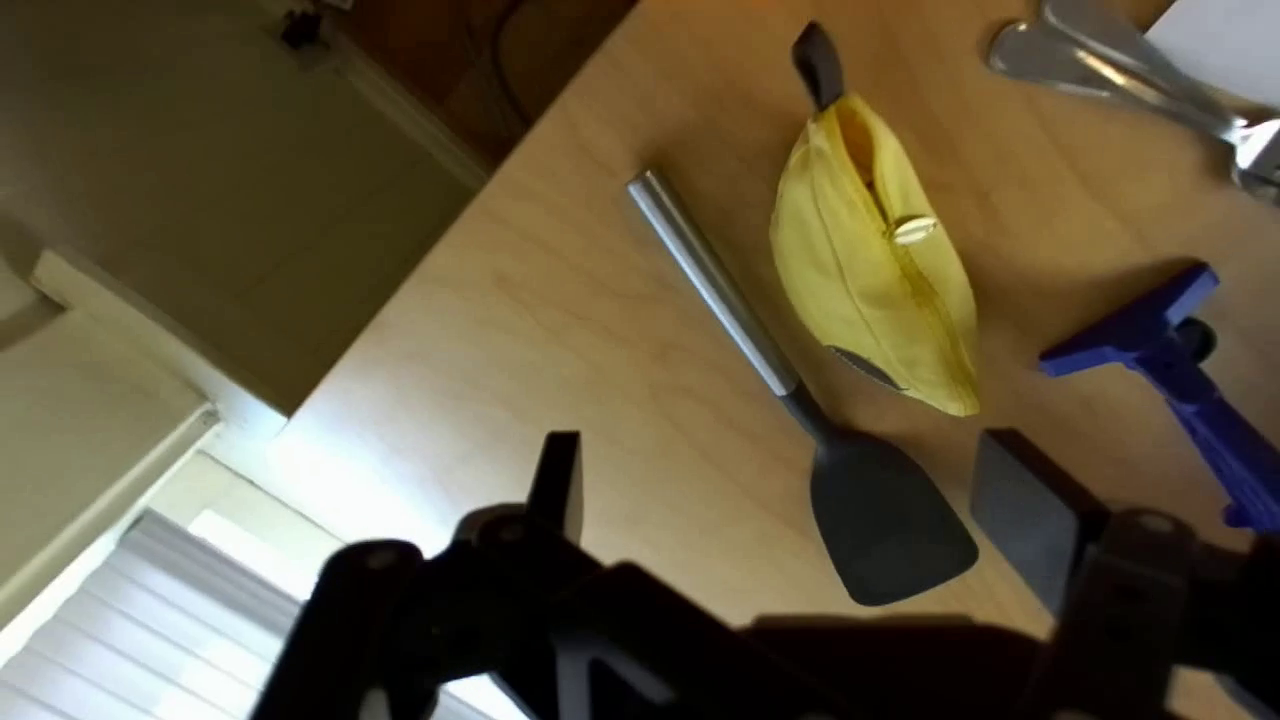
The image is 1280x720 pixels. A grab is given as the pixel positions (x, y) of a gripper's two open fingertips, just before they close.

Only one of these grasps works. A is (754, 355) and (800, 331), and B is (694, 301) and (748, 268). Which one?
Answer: B

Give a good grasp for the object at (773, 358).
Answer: [[701, 316], [760, 284]]

